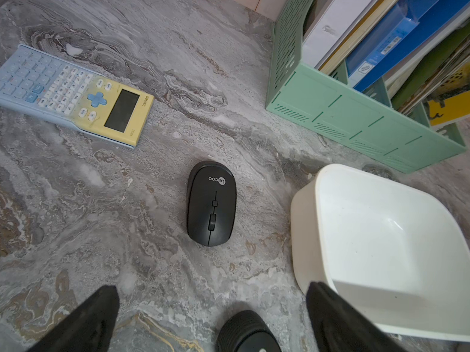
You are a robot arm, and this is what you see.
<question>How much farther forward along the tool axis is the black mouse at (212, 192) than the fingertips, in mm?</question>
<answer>Around 131 millimetres forward.</answer>
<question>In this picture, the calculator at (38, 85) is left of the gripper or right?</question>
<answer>left</answer>
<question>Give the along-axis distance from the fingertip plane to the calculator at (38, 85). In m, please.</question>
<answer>It's 0.182 metres.</answer>
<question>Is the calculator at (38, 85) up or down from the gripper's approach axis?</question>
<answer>Shift up.</answer>
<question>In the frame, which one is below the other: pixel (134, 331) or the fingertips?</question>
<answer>In the frame, pixel (134, 331) is below the fingertips.</answer>
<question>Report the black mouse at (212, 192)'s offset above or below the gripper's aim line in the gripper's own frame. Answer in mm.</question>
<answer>It's 29 millimetres down.</answer>
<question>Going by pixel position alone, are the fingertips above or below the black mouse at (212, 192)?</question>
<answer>In the image, the fingertips are below the black mouse at (212, 192).</answer>
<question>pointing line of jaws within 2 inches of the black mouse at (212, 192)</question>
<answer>Yes</answer>
